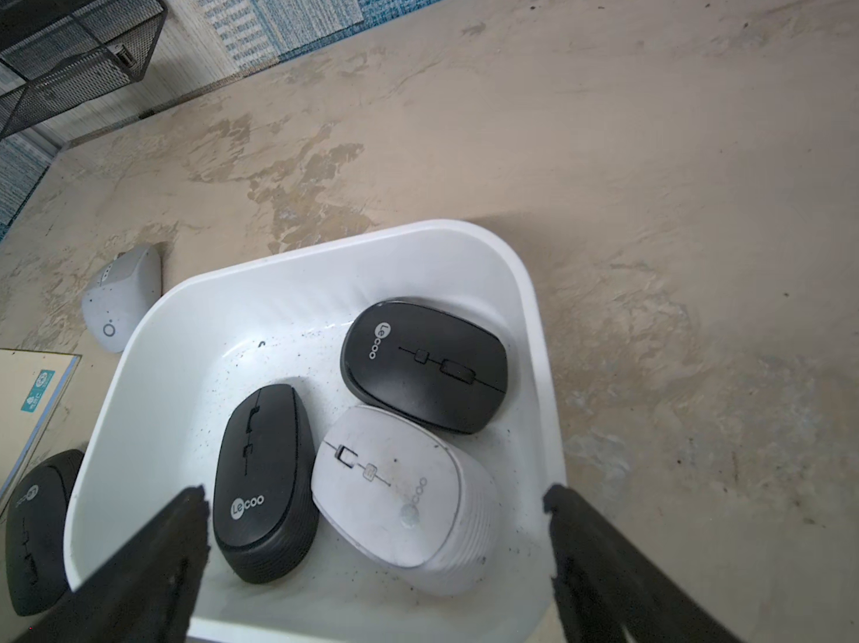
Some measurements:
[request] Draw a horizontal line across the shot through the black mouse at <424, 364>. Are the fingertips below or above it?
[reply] below
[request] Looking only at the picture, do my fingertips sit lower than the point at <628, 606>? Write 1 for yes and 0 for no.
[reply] 0
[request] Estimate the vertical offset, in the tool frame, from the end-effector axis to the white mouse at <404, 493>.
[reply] down 7.1 cm
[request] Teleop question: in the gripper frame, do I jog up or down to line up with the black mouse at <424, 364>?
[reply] down
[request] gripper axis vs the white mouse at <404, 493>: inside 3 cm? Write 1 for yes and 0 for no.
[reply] 0
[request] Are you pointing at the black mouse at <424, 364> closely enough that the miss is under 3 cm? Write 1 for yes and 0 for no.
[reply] 0
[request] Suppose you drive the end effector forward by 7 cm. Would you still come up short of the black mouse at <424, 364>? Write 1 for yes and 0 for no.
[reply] 1
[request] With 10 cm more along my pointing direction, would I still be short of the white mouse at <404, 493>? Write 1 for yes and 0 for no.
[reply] 0
